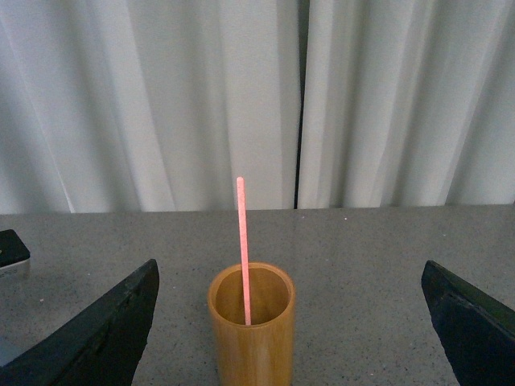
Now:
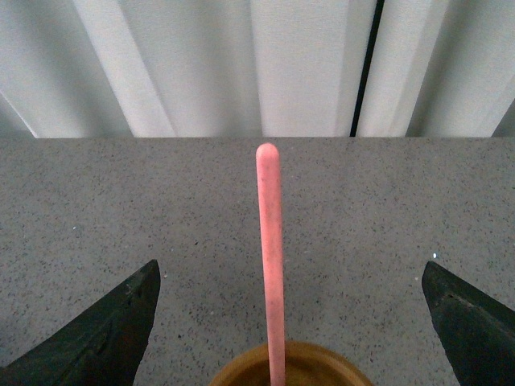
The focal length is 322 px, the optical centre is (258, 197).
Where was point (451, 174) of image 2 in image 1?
[353, 227]
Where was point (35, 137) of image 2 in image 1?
[72, 212]
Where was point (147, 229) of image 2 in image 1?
[160, 263]
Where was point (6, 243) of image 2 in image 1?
[60, 275]
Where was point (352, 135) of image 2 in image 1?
[293, 208]
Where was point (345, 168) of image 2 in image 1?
[288, 226]
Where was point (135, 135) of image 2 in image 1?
[147, 210]
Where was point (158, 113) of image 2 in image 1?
[166, 194]
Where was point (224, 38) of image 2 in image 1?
[212, 149]
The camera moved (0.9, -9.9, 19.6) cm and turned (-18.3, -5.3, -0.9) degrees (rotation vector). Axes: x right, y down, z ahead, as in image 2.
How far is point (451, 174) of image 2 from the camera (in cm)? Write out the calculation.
Same point in image 1: (353, 227)
Lens distortion: small
Corrected for the turn = (353, 227) rotated by (18.3, 5.3, 0.9) degrees = (389, 124)
Parallax in x = 389 − 451 = -62 px
Pixels from centre = 389 − 258 = 131 px
Depth = (focal length × move right − pixels from centre × move ahead) / parallax = (322 × 0.9 − 131 × 19.6) / (-62) = (289.8 − 2567.6) / (-62) = -2277.8 / (-62) = 36.7 cm
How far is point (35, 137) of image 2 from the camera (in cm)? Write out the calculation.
Same point in image 1: (72, 212)
Lens distortion: small
Corrected for the turn = (72, 212) rotated by (18.3, 5.3, 0.9) degrees = (105, 106)
Parallax in x = 105 − 35 = 70 px
Pixels from centre = 105 − 258 = -153 px
Depth = (focal length × move right − pixels from centre × move ahead) / parallax = (322 × 0.9 − (-153) × 19.6) / 70 = (289.8 − (-2998.8)) / 70 = 3288.6 / 70 = 47.0 cm
